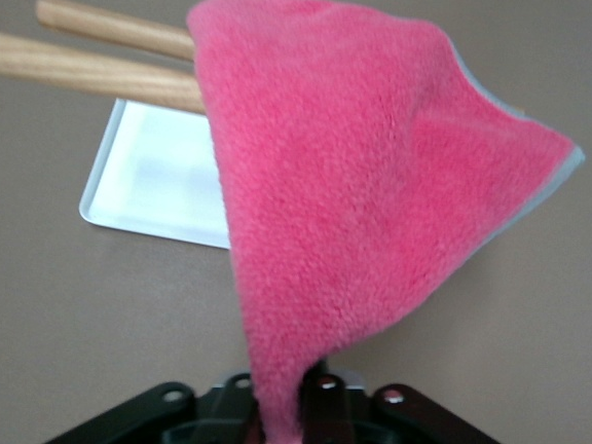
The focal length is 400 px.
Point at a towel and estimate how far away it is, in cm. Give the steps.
Pixel: (369, 208)
Opposite edges: (195, 64), (426, 298)
Span in pixels = sqrt((426 - 195)^2 + (298 - 64)^2) = 329 px
Actual span: about 11.4 cm
Distance = focal length * actual span / span in pixels = 400 * 11.4 / 329 = 13.9 cm
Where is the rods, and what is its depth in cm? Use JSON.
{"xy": [93, 65], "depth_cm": 13.6}
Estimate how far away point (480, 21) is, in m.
0.345
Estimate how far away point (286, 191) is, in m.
0.125
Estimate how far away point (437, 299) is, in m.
0.268
